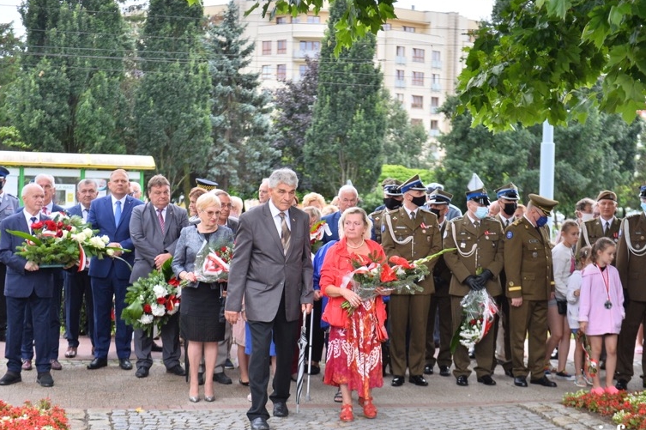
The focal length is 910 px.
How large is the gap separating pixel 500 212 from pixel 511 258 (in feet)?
3.11

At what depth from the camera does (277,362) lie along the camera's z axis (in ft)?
28.2

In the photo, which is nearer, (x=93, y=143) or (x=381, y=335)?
(x=381, y=335)

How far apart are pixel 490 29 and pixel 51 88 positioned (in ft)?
122

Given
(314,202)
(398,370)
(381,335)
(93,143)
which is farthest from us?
(93,143)

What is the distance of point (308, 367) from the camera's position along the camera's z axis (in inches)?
381

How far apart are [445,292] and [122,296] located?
398 centimetres

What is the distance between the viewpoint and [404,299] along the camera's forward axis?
418 inches

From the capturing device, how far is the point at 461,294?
10676 mm

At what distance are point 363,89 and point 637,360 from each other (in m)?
36.4

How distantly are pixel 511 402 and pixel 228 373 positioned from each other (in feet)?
11.1

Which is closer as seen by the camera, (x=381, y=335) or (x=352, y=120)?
(x=381, y=335)

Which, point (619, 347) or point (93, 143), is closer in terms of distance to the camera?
point (619, 347)

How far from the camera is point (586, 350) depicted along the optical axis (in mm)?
10008

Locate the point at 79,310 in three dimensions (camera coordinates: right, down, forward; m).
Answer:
(-3.10, 1.21, 11.60)

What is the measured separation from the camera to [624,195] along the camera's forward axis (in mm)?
50160

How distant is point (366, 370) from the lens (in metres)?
8.65

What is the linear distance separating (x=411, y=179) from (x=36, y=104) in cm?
3516

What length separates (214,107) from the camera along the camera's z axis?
53.3 meters

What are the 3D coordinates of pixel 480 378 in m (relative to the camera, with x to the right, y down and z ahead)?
(1.87, 1.94, 10.68)

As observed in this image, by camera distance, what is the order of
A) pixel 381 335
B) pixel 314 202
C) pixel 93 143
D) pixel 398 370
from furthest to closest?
pixel 93 143, pixel 314 202, pixel 398 370, pixel 381 335

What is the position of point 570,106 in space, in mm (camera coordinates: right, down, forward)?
(2467, -1079, 8986)

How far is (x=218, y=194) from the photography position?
33.2ft
